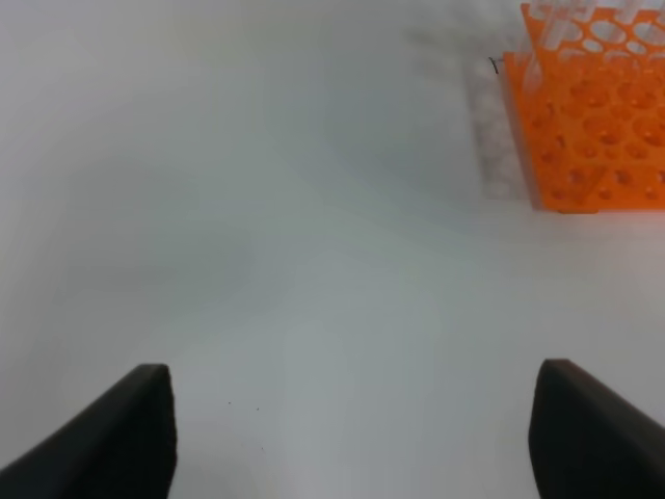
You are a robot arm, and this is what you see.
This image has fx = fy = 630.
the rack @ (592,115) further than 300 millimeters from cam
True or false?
True.
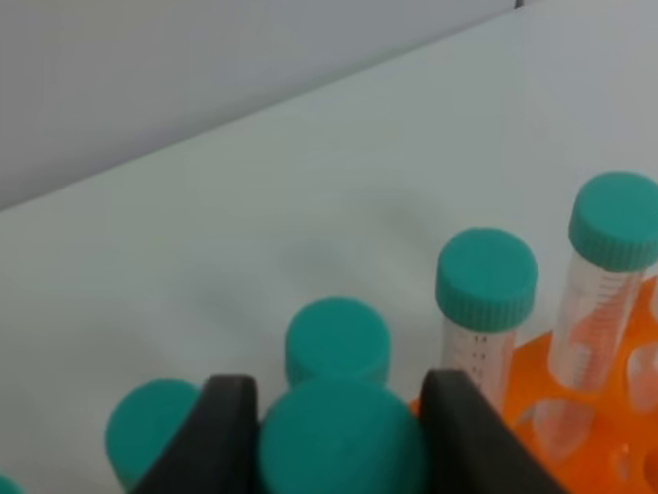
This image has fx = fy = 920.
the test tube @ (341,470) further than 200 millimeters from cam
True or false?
False.
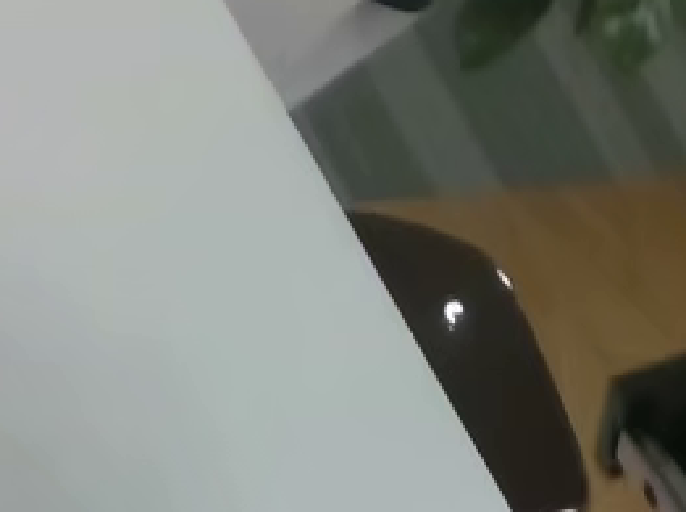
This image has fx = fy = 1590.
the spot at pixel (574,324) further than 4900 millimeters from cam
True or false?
False.
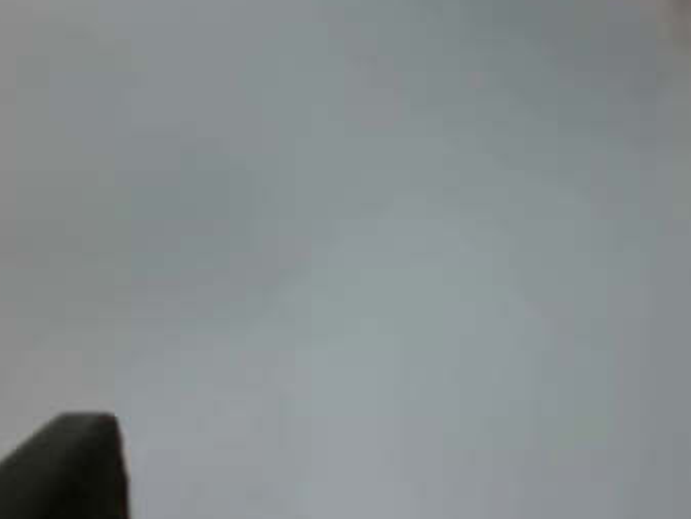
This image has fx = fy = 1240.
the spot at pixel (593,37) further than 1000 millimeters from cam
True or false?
False.
